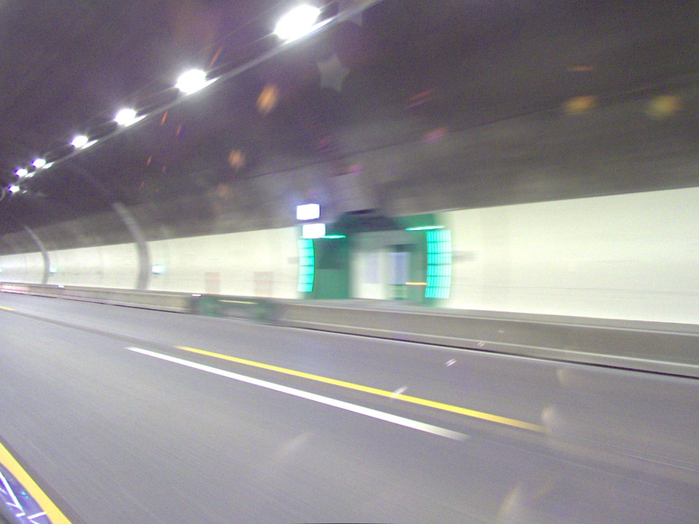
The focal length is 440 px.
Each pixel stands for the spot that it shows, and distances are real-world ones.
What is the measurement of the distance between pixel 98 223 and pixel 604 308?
29251mm

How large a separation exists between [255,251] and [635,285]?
14.7m

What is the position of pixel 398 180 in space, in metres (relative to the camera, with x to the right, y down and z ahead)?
(1.55, -2.49, 13.78)

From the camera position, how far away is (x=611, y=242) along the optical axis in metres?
10.8

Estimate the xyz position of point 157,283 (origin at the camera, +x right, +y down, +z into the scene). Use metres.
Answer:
(-11.53, 1.26, 26.15)

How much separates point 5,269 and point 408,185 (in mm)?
54277

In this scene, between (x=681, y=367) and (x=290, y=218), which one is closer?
(x=681, y=367)

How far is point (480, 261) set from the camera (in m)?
13.0

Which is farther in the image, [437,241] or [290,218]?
[290,218]

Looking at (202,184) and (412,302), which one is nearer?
(412,302)

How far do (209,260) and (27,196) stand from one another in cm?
1795

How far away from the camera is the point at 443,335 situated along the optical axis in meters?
7.71

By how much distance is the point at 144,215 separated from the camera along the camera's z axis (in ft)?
80.2

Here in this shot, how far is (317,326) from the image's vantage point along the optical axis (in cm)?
968

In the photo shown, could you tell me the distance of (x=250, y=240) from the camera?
65.5ft

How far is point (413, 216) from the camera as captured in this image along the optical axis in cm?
1416

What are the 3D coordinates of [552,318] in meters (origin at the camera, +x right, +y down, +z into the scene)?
(5.33, 1.44, 11.47)

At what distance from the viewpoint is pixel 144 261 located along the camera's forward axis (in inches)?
1066

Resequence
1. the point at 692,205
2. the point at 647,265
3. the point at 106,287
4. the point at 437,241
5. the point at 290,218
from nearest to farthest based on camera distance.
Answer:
the point at 692,205, the point at 647,265, the point at 437,241, the point at 290,218, the point at 106,287

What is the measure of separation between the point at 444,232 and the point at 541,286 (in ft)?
10.6

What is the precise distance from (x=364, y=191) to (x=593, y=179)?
6810 millimetres

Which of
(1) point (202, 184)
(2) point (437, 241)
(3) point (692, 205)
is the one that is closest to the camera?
(3) point (692, 205)

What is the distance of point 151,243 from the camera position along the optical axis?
1020 inches
